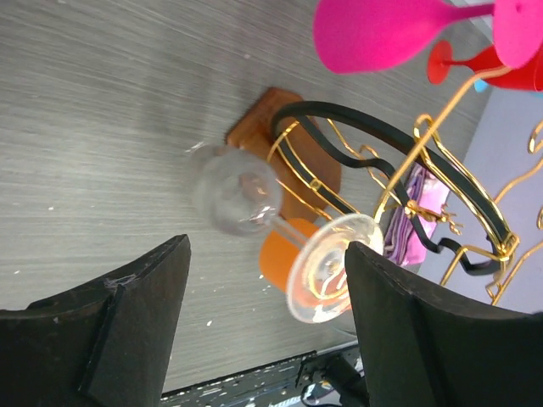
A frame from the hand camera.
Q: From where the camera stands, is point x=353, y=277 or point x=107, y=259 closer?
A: Point x=353, y=277.
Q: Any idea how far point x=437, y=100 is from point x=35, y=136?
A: ~64.9cm.
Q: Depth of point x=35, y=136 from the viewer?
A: ~29.9cm.
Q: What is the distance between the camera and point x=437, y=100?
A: ~63.8cm.
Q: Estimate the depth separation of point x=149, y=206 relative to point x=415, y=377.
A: ~30.6cm.
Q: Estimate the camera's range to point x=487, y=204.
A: ~25.2cm.
